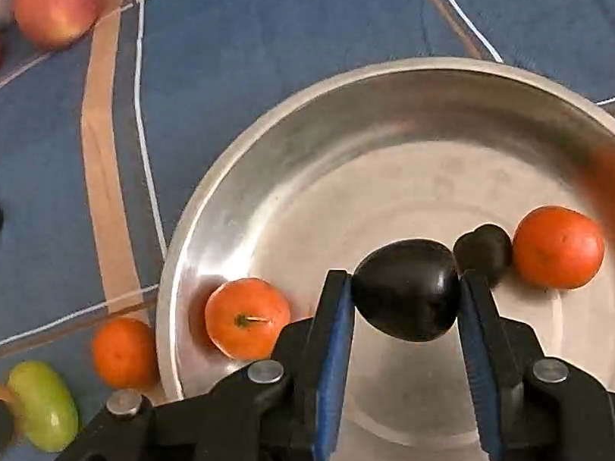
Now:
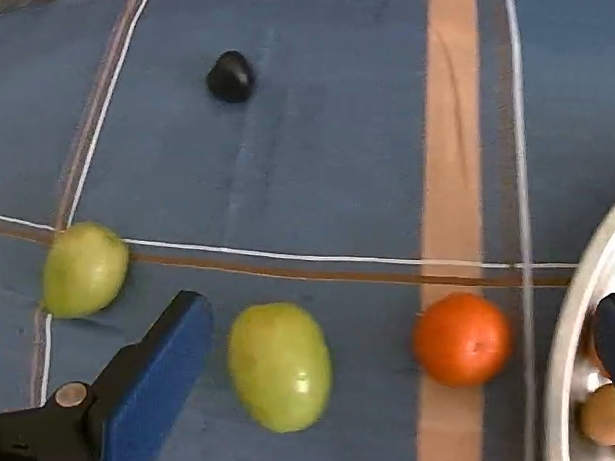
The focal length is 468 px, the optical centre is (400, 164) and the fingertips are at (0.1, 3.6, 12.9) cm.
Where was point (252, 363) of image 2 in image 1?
[26, 412]
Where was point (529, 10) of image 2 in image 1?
[153, 61]
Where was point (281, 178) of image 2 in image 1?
[27, 276]
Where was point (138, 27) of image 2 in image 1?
out of view
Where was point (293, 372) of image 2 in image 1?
[46, 410]
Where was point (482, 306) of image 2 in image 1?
[122, 325]
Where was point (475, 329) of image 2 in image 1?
[113, 344]
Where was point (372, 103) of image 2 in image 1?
[59, 196]
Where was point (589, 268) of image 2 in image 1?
[170, 270]
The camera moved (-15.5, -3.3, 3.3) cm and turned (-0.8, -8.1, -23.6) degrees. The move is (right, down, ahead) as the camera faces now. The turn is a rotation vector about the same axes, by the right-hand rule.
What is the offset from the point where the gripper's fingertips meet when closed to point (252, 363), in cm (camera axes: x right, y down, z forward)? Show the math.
Same point in image 1: (26, 412)
Lens distortion: too large to triangulate
Depth by eye ≈ 15.0 cm
Right of the camera ≈ -5.3 cm
Down from the camera ≈ 7.1 cm
Offset = (right, down, depth) − fingertips = (-5.3, 7.1, 15.0) − (0.1, 3.6, 12.9) = (-5.4, 3.5, 2.1) cm
Between the fingers? no
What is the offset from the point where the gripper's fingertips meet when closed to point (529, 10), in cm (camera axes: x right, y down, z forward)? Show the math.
Same point in image 1: (153, 61)
Lens distortion: too large to triangulate
Depth by eye ≈ 25.3 cm
Right of the camera ≈ 7.5 cm
Down from the camera ≈ -8.9 cm
Offset = (right, down, depth) − fingertips = (7.5, -8.9, 25.3) − (0.1, 3.6, 12.9) = (7.4, -12.5, 12.4) cm
Between the fingers? no
